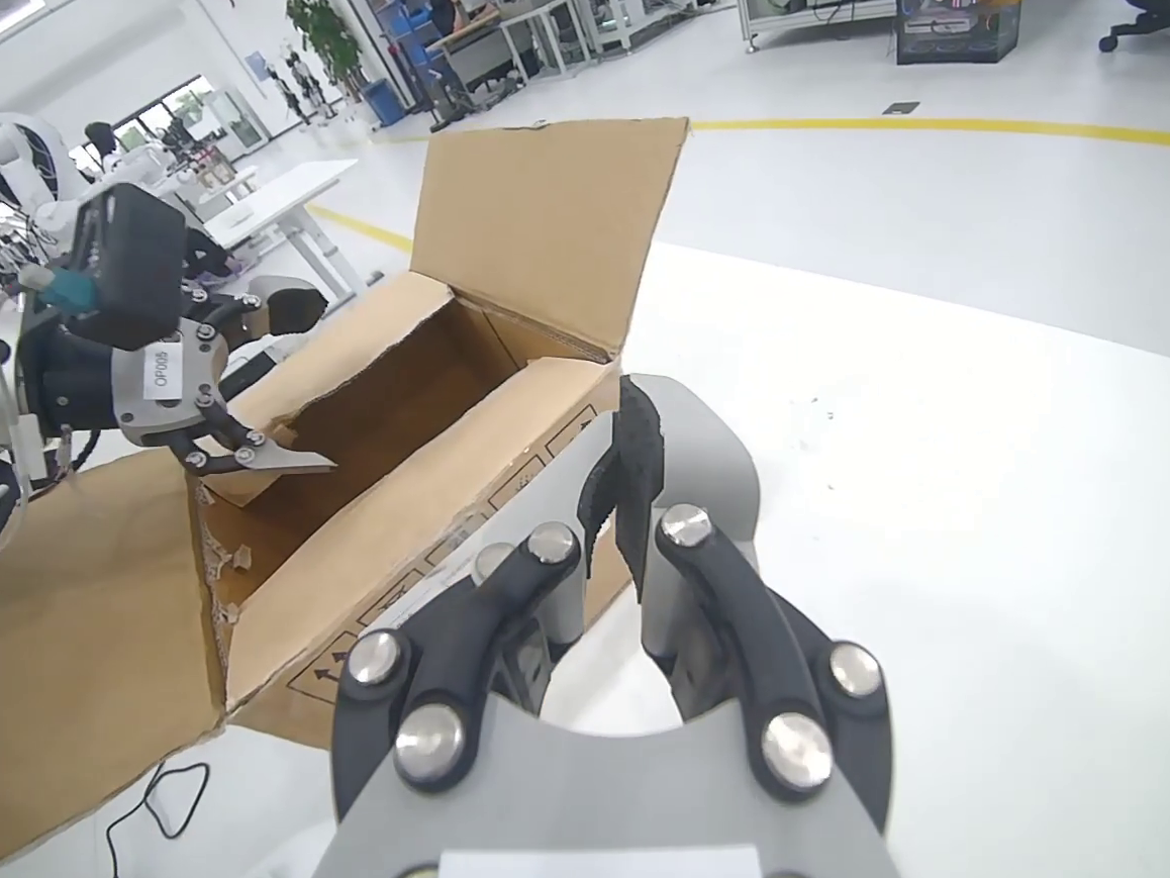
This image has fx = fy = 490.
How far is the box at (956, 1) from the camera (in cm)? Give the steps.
True span ≈ 50.5 cm
Edge pixels: (899, 2), (1020, 1)
Span in the image = √((1020 - 899)² + (2 - 1)²) = 121 px
Distance = focal length × true span / span in the image = 490 × 50.5 / 121 = 204.5 cm
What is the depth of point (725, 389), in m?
0.433
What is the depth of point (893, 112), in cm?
191.6
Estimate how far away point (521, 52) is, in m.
4.721
